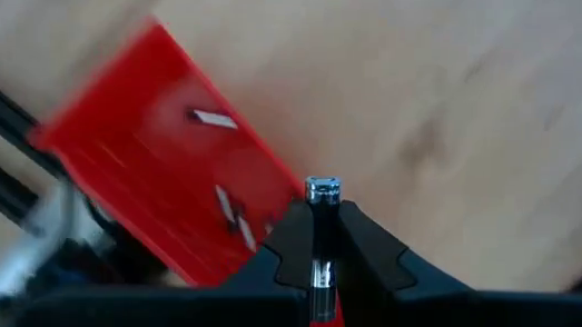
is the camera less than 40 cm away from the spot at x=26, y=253 yes
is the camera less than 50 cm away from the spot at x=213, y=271 yes
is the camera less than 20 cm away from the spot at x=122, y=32 no
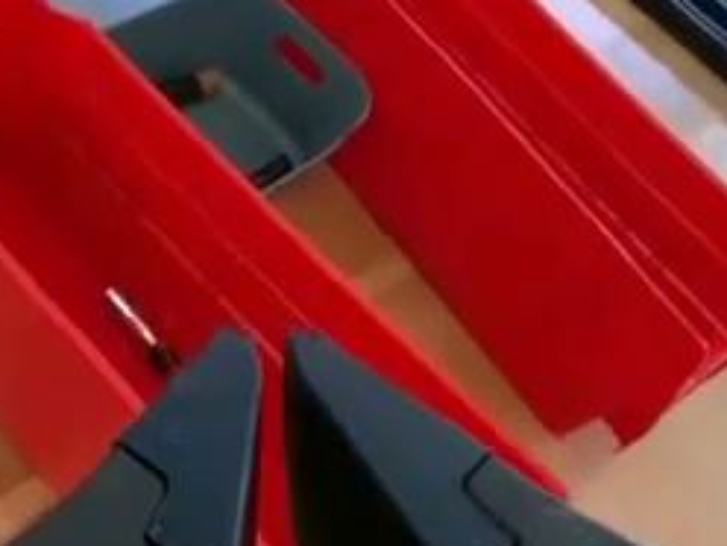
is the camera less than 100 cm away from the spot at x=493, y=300 yes
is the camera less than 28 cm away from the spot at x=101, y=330 no
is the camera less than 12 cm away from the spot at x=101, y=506 yes
